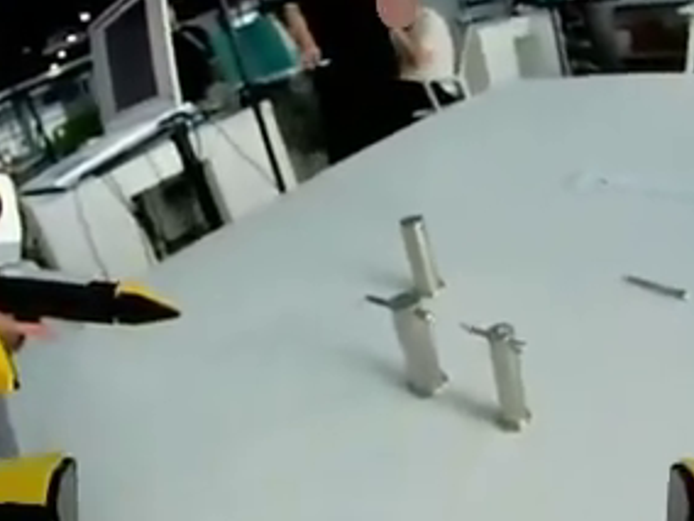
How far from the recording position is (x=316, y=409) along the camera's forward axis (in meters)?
0.323

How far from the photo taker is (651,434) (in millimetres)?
218

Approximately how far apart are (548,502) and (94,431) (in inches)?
13.05

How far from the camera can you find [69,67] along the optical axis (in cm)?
440.6

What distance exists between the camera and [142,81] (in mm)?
822

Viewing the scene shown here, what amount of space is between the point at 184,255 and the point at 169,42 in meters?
0.349

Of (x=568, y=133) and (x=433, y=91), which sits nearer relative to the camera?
(x=568, y=133)

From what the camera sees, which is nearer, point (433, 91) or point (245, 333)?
point (245, 333)

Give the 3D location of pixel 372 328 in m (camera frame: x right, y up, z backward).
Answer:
(0.019, -0.052, -0.390)

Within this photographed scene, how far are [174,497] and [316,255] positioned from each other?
0.316m

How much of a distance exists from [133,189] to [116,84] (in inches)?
43.26

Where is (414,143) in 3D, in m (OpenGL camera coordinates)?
(0.115, 0.200, -0.865)

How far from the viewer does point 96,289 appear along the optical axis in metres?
0.316

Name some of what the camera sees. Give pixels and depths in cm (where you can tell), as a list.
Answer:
- person (353, 8)
- monitor (133, 45): 81.4 cm

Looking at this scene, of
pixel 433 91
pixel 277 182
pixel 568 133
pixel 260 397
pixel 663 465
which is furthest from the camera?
pixel 433 91

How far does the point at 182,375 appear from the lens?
40.6 centimetres

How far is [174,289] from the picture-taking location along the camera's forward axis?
22.62 inches

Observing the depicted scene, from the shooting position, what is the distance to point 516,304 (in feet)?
1.178
